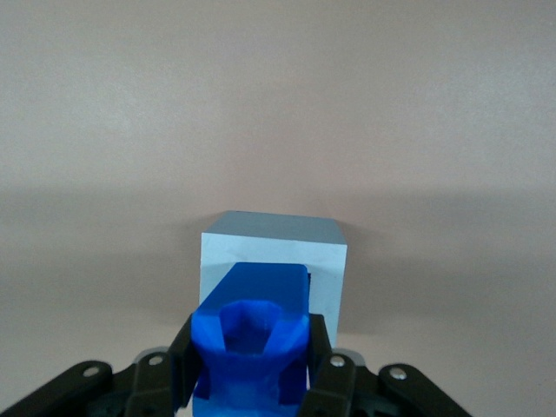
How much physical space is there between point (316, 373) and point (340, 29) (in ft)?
0.80

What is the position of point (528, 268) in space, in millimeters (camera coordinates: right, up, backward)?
(210, -51, -282)

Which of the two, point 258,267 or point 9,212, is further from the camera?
point 9,212

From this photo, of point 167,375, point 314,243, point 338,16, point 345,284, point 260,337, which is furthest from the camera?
point 345,284

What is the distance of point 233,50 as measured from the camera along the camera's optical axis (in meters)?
0.26

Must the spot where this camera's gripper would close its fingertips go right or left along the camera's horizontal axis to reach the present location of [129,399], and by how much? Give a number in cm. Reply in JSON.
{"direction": "left", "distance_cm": 2.7}

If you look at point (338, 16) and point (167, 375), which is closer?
point (167, 375)

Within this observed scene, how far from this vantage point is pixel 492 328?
0.961 ft

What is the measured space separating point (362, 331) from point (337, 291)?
0.11 metres

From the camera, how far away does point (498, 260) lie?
0.28 meters

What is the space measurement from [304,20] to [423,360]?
30.7 centimetres

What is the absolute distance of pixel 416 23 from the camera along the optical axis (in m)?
0.25

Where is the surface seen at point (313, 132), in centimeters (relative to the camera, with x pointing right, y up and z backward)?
(2.5, 6.2, -26.9)

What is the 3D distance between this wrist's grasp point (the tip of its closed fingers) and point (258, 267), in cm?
4.6

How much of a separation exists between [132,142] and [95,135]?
31mm

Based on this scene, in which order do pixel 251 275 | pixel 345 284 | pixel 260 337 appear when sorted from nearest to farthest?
pixel 260 337, pixel 251 275, pixel 345 284

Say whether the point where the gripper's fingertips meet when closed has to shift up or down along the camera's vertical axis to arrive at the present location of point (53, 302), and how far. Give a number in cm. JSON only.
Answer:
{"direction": "down", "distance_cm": 3.3}

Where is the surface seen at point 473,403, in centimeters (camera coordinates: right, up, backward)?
(17.7, -18.0, -30.6)

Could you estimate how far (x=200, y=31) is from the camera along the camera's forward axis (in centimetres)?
25.9

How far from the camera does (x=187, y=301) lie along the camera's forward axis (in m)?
0.30

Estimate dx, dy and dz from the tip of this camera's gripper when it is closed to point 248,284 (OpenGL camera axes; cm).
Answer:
(-0.7, 1.6, -1.1)

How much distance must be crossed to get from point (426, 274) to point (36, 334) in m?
0.36

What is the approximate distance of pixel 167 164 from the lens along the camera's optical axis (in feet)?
0.91

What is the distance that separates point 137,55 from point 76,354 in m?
0.28

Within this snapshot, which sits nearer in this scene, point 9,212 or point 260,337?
point 260,337

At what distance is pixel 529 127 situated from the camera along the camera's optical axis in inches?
10.31

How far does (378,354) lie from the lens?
11.86 inches
